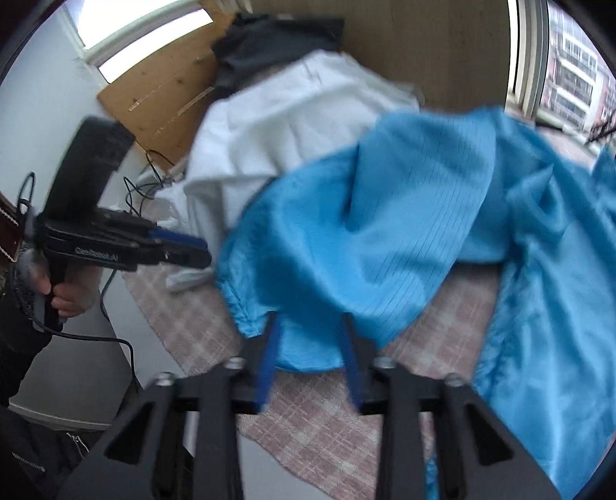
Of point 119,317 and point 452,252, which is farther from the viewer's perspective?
point 119,317

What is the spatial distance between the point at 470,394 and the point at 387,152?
0.578 feet

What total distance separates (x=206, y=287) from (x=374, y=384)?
0.220 m

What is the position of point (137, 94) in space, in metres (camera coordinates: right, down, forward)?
(-0.353, -0.335, 0.304)

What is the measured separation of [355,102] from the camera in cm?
19.6

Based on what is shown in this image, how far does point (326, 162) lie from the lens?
0.185 m

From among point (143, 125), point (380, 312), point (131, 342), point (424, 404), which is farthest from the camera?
point (143, 125)

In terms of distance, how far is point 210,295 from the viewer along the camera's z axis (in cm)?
23.7

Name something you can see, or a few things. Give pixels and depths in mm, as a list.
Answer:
- pink checked cloth [308,415]: 162 mm

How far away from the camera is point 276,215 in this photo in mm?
160

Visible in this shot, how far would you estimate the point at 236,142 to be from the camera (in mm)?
188

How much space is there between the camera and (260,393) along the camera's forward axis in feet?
0.224

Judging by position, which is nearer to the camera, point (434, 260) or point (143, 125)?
point (434, 260)

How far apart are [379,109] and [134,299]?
0.398 m

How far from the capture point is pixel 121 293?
0.967 ft

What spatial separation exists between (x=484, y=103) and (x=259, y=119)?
1.288 feet

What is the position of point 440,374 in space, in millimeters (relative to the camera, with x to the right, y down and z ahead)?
(103, 93, 148)

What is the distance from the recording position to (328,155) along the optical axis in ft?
0.621
